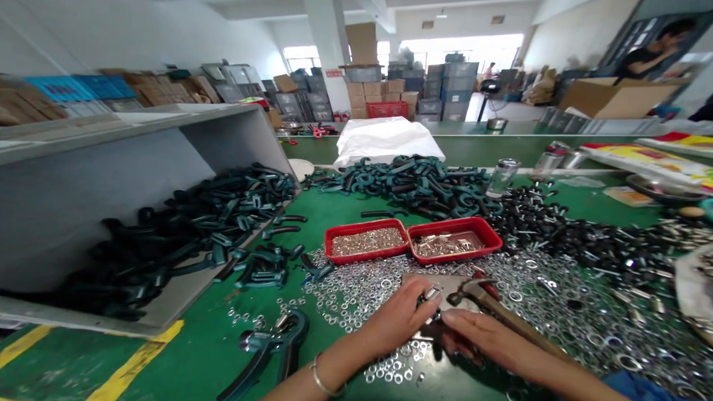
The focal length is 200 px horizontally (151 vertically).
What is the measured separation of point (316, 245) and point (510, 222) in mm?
554

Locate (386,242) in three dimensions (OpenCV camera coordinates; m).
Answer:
(0.081, 0.149, 0.523)

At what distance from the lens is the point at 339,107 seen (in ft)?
14.665

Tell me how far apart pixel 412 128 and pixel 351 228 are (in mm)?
697

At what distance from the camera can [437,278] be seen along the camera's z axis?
0.417m

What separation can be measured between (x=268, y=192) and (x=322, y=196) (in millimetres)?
183

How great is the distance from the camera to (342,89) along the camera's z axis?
385.4 centimetres

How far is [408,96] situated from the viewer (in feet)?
13.035

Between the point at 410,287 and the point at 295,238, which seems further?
the point at 295,238

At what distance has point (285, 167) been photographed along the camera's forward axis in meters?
0.784

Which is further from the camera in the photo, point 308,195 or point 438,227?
point 308,195

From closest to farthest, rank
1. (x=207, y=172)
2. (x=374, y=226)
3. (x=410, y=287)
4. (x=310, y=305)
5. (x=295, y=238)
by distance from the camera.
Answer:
(x=410, y=287) < (x=310, y=305) < (x=374, y=226) < (x=295, y=238) < (x=207, y=172)

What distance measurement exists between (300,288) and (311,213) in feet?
1.106

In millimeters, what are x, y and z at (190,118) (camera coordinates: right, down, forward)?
(-312, -211, 454)

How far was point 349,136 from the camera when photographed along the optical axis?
37.12 inches

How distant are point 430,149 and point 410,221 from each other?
0.476m

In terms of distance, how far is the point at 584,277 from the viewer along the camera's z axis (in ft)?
1.184

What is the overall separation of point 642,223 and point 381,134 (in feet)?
3.220

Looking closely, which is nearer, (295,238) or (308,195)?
(295,238)

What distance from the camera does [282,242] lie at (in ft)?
1.996

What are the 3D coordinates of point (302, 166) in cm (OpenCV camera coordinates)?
(-26.6, -23.1, 110.3)

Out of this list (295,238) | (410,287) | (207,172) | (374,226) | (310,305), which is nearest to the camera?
(410,287)

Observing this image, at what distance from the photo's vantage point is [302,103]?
4.686 metres
